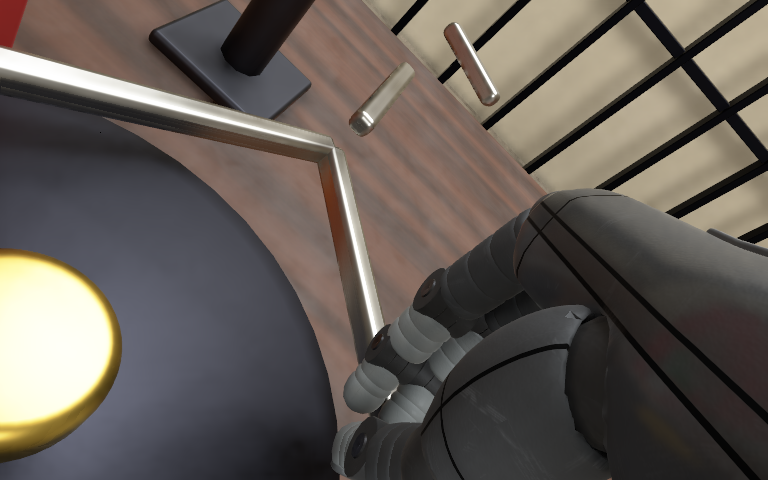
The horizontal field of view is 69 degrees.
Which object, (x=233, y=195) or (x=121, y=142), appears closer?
(x=121, y=142)

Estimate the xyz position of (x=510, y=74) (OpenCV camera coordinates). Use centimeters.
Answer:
(38.9, -50.9, 172.5)

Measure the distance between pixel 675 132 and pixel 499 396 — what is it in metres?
1.841

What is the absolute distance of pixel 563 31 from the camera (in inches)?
63.41

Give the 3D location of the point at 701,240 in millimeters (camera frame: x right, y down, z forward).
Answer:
(45, 0, 79)

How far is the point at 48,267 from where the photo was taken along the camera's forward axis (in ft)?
0.331

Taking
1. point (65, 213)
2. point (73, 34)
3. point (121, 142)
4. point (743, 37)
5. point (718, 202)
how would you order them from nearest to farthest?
point (65, 213)
point (121, 142)
point (73, 34)
point (743, 37)
point (718, 202)

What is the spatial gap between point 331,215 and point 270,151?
0.031 metres

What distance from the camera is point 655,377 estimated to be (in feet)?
0.199

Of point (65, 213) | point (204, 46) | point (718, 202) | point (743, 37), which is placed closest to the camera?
point (65, 213)

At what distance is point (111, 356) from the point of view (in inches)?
3.96

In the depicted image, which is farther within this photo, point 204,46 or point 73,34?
point 204,46

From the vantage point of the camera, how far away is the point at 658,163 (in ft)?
5.710

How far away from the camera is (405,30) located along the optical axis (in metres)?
1.746

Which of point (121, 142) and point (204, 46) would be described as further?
point (204, 46)

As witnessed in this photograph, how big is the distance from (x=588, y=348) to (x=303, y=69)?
1.562 ft

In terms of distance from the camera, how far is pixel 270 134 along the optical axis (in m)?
0.192

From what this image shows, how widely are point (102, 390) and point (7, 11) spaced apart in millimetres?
178

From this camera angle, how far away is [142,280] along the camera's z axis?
14.8cm

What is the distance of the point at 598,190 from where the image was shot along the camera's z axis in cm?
11.1

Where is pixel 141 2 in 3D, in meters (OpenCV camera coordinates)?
(-0.179, -0.175, 0.414)

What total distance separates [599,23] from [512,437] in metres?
1.637

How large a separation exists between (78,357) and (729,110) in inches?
68.11
